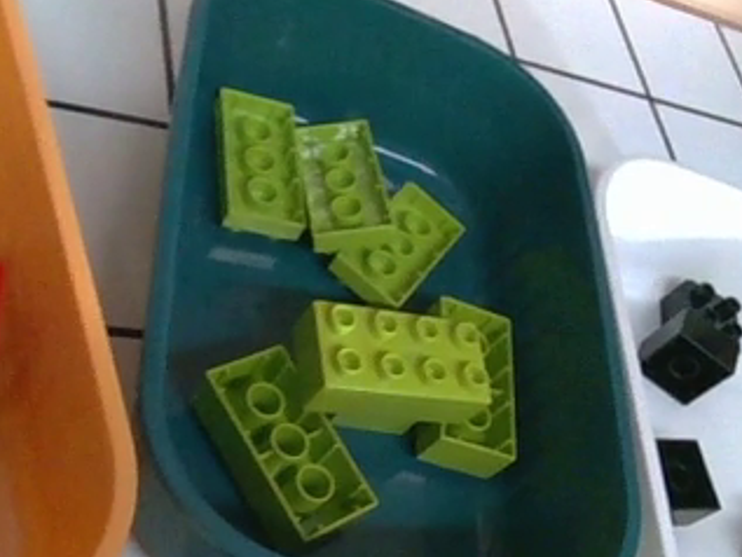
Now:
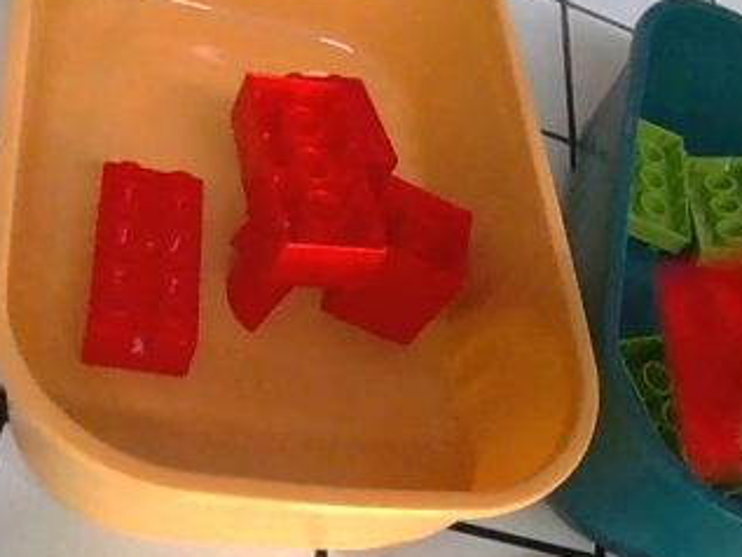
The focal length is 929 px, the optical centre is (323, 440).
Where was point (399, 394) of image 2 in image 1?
out of view
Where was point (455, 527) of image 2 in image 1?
out of view
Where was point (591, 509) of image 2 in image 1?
out of view
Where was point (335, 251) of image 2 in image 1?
out of view
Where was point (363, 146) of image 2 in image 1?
out of view
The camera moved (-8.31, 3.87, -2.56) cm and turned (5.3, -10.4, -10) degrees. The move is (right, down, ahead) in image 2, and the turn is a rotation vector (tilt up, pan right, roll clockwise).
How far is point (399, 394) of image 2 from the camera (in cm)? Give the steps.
Match in image 1: out of view, so can't triangulate
Estimated depth ~ 30.9 cm
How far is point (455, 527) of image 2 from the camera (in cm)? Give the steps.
Match in image 1: out of view, so can't triangulate
Estimated depth ~ 29.9 cm
